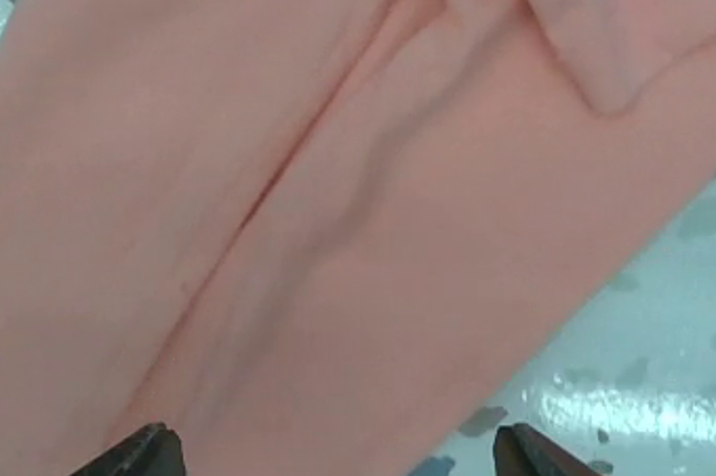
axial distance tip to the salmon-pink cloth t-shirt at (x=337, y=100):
0.163 m
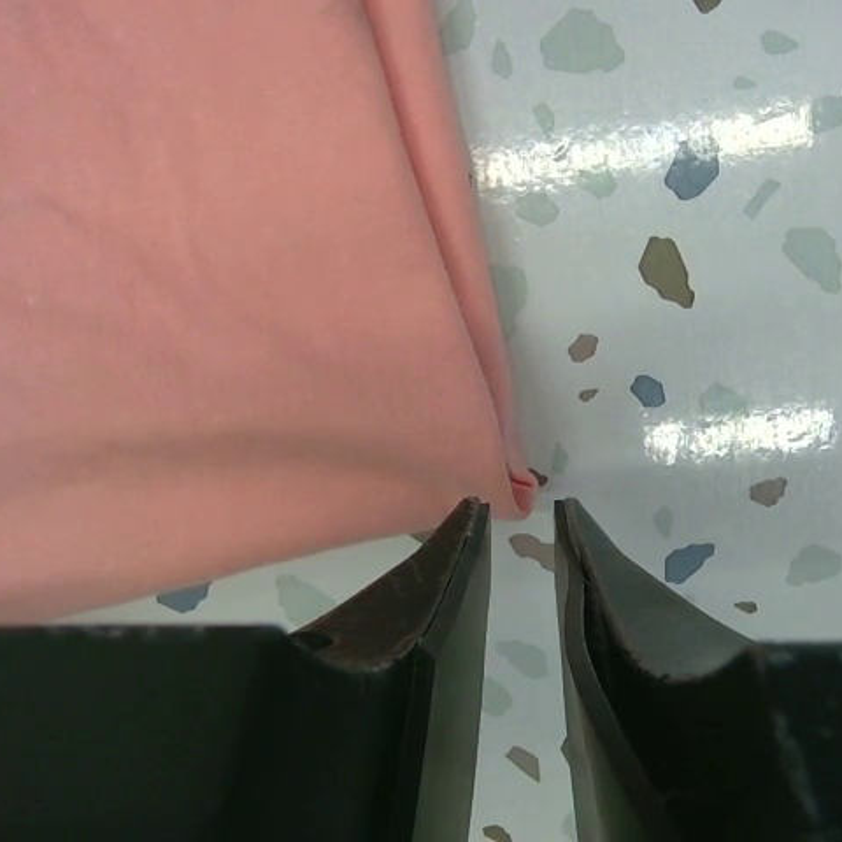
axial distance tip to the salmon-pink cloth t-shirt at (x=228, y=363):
0.043 m
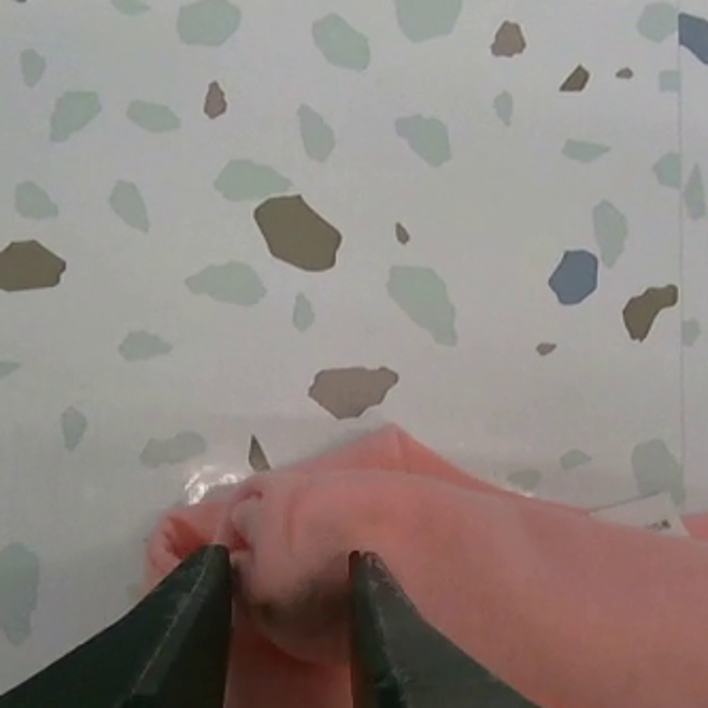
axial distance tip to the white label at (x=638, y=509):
0.041 m
